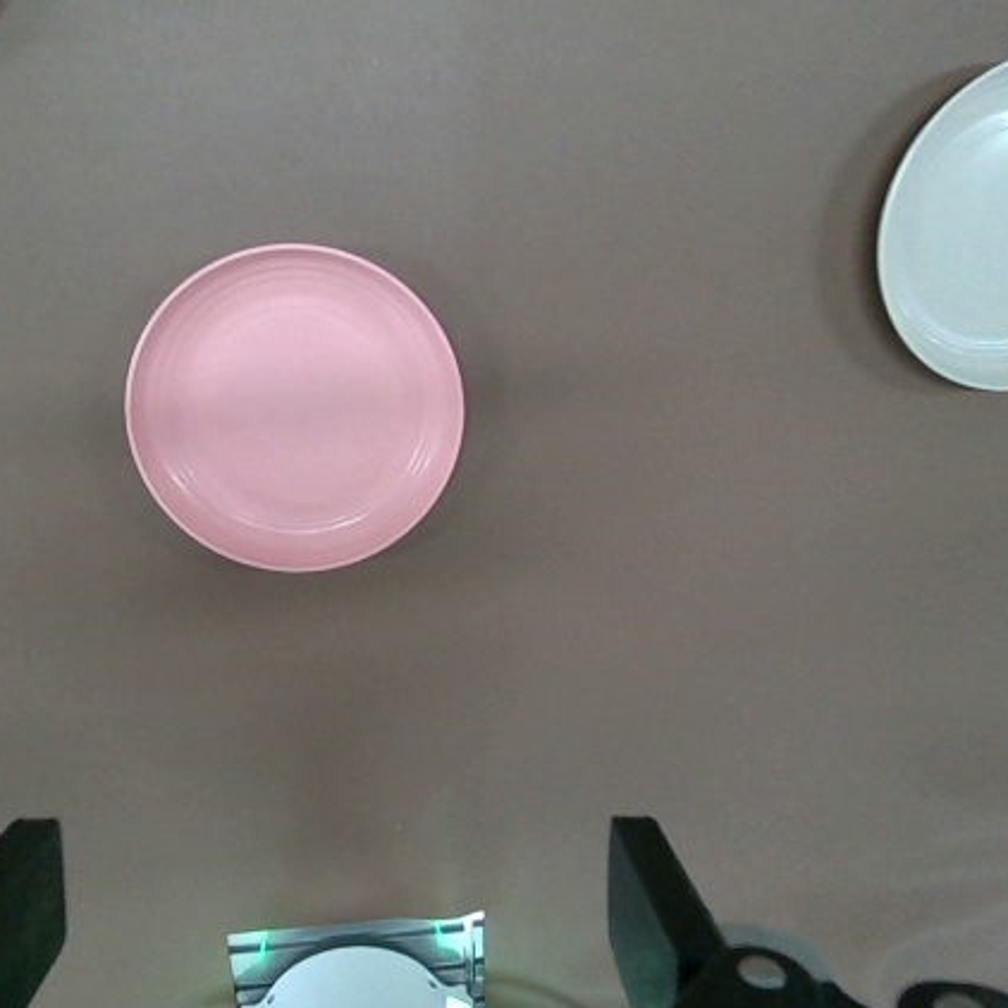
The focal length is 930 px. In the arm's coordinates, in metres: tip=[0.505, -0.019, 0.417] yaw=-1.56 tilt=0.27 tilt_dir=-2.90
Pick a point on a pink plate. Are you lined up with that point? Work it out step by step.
Pink plate: at (297, 392)
Where the gripper would land: (332, 355)
Gap right in the picture ≈ -0.023 m
Gap up in the picture ≈ -0.022 m
Picture right, in the arm's axes = (cos(yaw), sin(yaw)) = (cos(-1.56), sin(-1.56)) = (0.011, -1.000)
Picture up, in the arm's axes = (-sin(yaw), cos(yaw)) = (1.000, 0.011)
Move = gap right × picture right + gap up × picture up = -0.023 × (0.011, -1.000) + (-0.022) × (1.000, 0.011) = (-0.022, 0.023) m
New position = tip + move = (0.505, -0.019) + (-0.022, 0.023) = (0.483, 0.004) m
Distance to move = √((-0.022)² + 0.023²) = 0.032 m
Lined up (within 0.02 m)? 0.032 ≥ 0.02, so no
